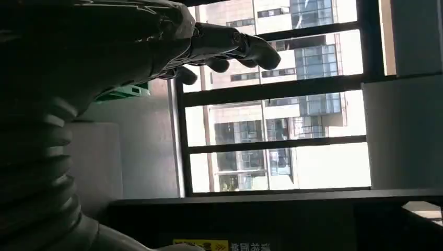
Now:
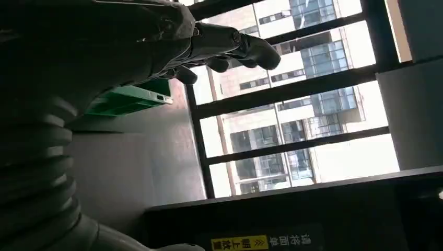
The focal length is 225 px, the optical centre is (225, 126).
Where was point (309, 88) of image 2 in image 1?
[297, 89]
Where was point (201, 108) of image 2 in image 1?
[188, 96]
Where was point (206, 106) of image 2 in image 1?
[193, 95]
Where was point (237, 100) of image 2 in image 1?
[226, 92]
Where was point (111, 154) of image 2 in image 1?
[78, 144]
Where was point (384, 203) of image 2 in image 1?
[343, 221]
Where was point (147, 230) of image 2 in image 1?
[110, 223]
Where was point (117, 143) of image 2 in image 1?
[87, 132]
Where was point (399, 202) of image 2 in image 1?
[357, 221]
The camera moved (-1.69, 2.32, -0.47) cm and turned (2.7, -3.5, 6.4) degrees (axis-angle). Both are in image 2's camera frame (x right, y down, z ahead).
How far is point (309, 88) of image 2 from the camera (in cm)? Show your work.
In image 1: (297, 89)
Lens distortion: small
With the camera's turn undone = (297, 89) rotated by (-2.7, 3.5, -6.4) degrees = (308, 90)
Disparity in y = 90 - 88 = 2 px, too small to triangulate
Depth by eye ≈ 246.0 cm
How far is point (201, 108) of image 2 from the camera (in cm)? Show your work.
In image 1: (188, 96)
Lens distortion: small
With the camera's turn undone = (188, 96) rotated by (-2.7, 3.5, -6.4) degrees = (200, 110)
Disparity in y = 110 - 108 = 2 px, too small to triangulate
Depth by eye ≈ 286.7 cm
